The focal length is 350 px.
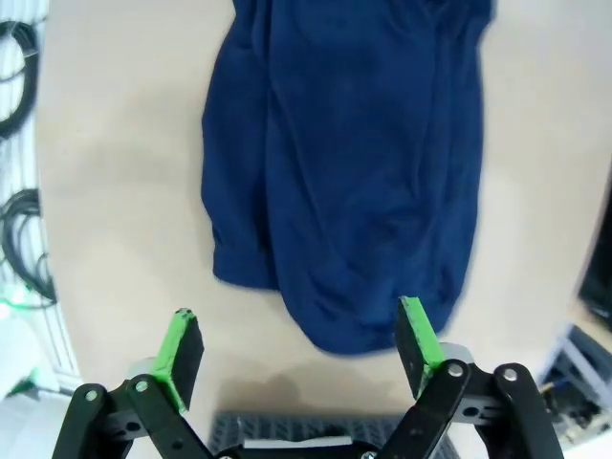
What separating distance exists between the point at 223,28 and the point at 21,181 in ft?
1.31

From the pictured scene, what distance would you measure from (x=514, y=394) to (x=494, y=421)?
13 mm

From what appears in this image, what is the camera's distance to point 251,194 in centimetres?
25.6

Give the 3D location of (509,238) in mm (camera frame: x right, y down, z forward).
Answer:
(201, 0, 306)

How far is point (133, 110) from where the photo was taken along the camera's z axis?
0.25m

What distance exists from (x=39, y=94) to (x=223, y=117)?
189mm

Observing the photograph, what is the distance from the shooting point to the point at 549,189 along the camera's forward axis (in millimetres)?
289

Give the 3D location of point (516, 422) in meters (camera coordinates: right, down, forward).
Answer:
(0.055, 0.048, 0.070)

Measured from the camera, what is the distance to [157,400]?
0.286 feet

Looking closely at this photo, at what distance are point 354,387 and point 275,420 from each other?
0.313 ft

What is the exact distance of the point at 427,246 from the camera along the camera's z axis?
0.897 feet

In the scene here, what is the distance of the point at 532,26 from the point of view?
0.23 m

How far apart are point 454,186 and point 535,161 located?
0.11 m

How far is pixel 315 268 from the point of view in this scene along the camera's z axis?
0.26 metres

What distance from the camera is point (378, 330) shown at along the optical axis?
292 millimetres

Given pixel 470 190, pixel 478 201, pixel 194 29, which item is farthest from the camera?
pixel 478 201

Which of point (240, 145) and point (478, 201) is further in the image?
point (478, 201)

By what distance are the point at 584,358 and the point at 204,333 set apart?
191.4 centimetres

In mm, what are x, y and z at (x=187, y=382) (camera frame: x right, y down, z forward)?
(-41, 50, 109)

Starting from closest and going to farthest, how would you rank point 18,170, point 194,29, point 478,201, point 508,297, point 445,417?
point 445,417, point 194,29, point 478,201, point 508,297, point 18,170

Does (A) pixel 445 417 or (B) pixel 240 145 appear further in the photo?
(B) pixel 240 145

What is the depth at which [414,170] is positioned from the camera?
25.6 cm

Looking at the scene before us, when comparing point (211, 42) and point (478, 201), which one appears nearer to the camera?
point (211, 42)
